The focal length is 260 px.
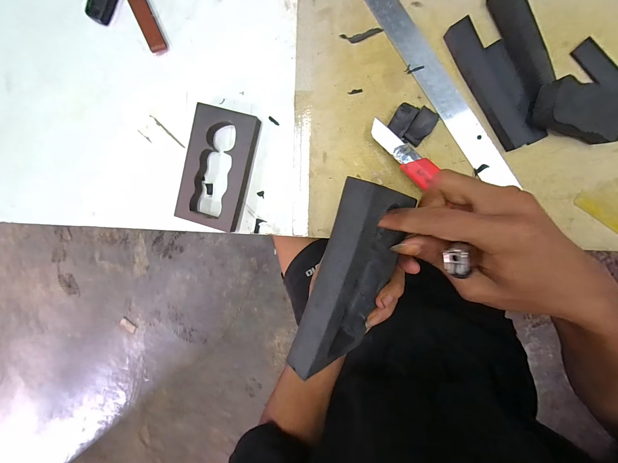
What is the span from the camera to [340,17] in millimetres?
297

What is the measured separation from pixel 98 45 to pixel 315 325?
440 millimetres

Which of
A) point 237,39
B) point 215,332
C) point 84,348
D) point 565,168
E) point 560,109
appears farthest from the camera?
point 84,348

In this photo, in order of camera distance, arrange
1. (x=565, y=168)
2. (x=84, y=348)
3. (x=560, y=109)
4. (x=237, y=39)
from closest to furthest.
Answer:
(x=560, y=109) < (x=565, y=168) < (x=237, y=39) < (x=84, y=348)

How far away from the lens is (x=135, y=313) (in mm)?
1188

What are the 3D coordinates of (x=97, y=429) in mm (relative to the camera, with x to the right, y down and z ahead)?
(-1130, 1061, 1390)

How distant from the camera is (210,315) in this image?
1145 mm

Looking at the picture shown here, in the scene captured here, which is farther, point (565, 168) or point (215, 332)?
point (215, 332)

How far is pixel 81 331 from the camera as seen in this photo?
49.49 inches

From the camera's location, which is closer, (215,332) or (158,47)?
(158,47)

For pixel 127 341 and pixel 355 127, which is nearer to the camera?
pixel 355 127

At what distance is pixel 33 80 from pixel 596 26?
676 mm

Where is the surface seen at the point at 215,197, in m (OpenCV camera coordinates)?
(-0.124, -0.045, 0.344)

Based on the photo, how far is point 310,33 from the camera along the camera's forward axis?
30.3 centimetres

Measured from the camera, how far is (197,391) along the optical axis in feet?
3.946

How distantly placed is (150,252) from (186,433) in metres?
0.919

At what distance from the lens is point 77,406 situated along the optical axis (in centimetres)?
137.4

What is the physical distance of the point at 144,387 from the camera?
1253 mm

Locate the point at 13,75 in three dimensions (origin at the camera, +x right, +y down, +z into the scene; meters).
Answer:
(-0.401, -0.212, 0.353)

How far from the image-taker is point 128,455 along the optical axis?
1.343m

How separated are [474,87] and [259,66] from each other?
24.8 cm

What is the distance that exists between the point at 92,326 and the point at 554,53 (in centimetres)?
172.6

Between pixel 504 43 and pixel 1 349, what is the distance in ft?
7.673
